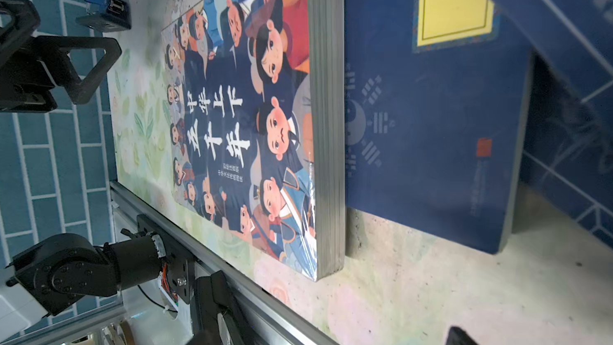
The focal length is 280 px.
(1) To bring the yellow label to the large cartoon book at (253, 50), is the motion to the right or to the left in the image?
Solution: Left
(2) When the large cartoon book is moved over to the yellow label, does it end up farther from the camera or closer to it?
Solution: Closer
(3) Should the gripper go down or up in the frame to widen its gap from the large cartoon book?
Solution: Down
